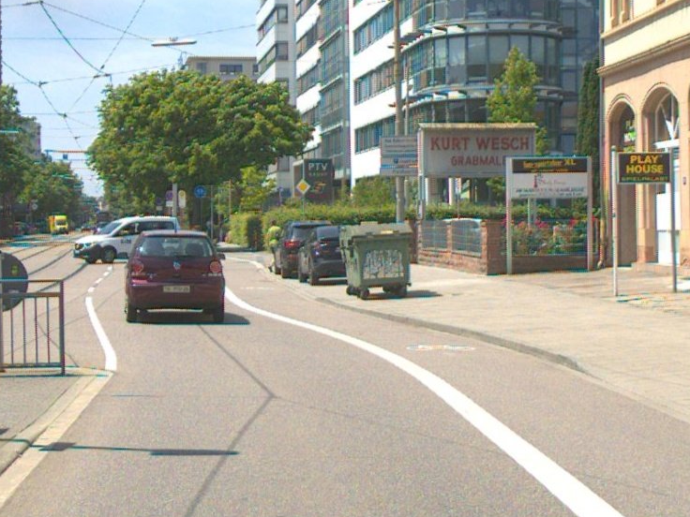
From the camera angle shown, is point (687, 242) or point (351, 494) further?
point (687, 242)

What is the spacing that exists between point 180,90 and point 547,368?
64777mm

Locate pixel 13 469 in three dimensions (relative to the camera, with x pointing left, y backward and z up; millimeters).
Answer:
(2042, -9304, -1241)

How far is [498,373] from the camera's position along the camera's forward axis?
15.7m

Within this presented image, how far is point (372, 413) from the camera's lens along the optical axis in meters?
12.2

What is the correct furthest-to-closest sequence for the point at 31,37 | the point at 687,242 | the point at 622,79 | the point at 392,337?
the point at 31,37, the point at 622,79, the point at 687,242, the point at 392,337

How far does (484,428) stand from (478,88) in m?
64.3

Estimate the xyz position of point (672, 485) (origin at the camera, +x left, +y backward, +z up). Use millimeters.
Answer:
(-1937, -9041, -1281)

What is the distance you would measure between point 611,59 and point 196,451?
3022 centimetres

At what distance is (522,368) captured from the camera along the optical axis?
16.3 m

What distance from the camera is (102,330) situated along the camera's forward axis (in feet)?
72.2

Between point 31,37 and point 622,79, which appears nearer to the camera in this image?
point 622,79

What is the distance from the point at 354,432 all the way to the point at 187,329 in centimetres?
1138

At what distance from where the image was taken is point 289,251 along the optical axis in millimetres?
46476

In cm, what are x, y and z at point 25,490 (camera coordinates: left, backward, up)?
(179, -849, -124)

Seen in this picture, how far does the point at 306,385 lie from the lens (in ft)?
47.5

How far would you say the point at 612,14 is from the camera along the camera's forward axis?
3863cm

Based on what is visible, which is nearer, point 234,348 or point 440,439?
point 440,439

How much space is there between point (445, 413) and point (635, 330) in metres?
8.17

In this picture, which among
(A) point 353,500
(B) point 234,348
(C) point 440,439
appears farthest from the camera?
(B) point 234,348

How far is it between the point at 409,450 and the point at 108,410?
3.09 metres

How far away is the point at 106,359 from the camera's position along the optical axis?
55.6ft

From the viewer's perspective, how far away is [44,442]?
34.3 ft
